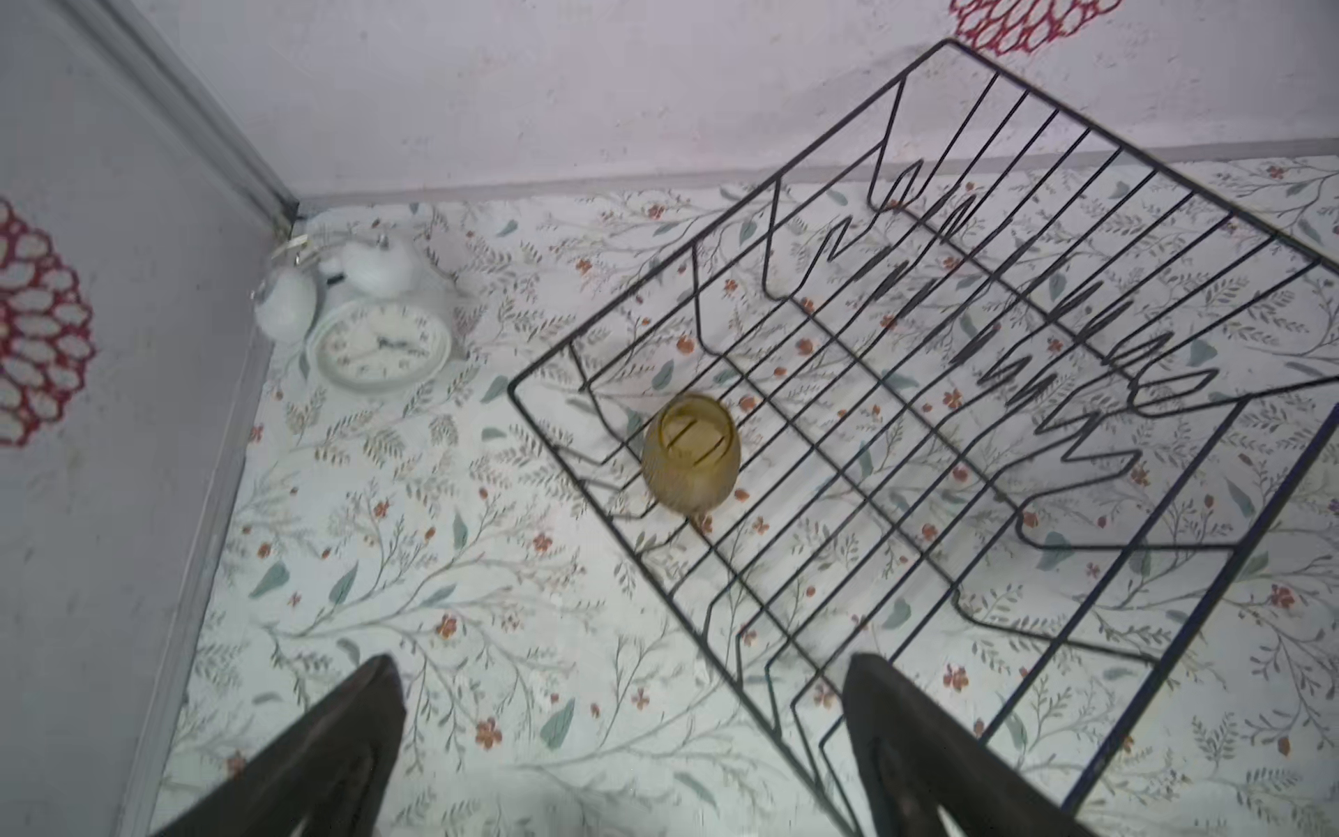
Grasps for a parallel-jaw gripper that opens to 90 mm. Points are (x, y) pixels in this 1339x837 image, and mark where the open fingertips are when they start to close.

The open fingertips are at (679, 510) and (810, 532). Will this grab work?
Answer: No

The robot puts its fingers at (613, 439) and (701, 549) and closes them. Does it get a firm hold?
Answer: No

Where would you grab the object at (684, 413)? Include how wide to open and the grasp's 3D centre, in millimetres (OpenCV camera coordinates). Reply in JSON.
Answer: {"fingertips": [[630, 449], [754, 470]], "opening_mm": 83, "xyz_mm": [35, 28, 310]}

